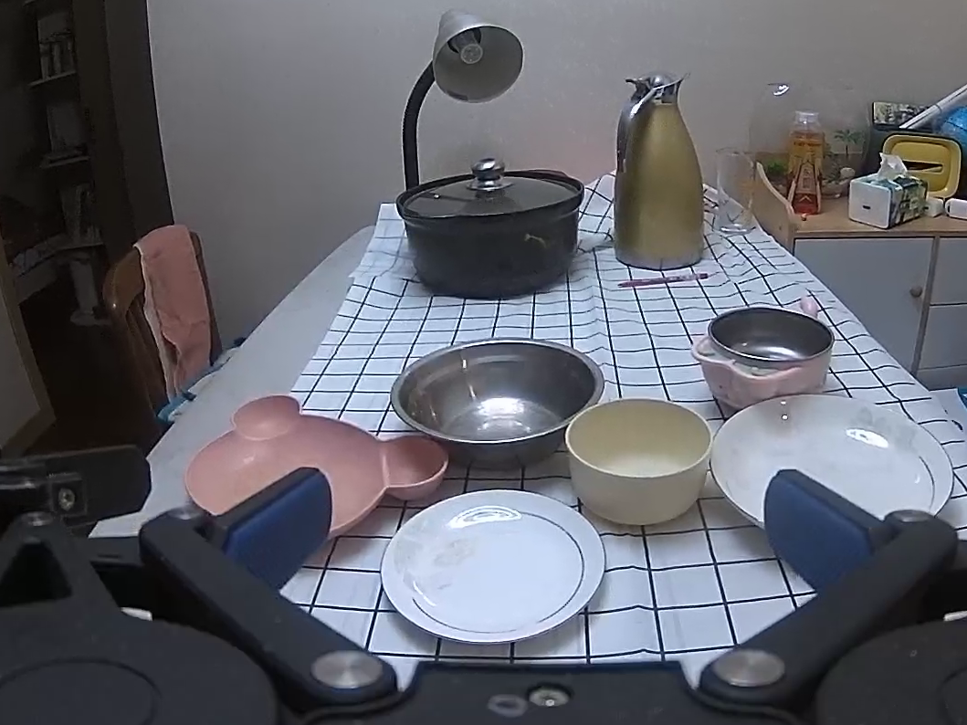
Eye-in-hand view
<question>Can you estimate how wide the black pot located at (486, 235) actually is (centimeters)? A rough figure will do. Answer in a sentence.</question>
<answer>Edge to edge, the black pot located at (486, 235) spans 24 cm.</answer>
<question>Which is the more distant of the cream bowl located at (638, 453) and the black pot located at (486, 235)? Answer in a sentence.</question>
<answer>Depth comparison of the cream bowl located at (638, 453) and the black pot located at (486, 235): the farther is the black pot.</answer>
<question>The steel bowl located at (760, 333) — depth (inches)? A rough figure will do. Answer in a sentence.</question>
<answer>Along the camera's viewing axis, the steel bowl located at (760, 333) is 26 in out.</answer>
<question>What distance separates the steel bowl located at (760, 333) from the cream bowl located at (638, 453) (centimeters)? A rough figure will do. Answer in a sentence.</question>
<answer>The cream bowl located at (638, 453) lies at a distance from the steel bowl located at (760, 333) of about 21 cm.</answer>
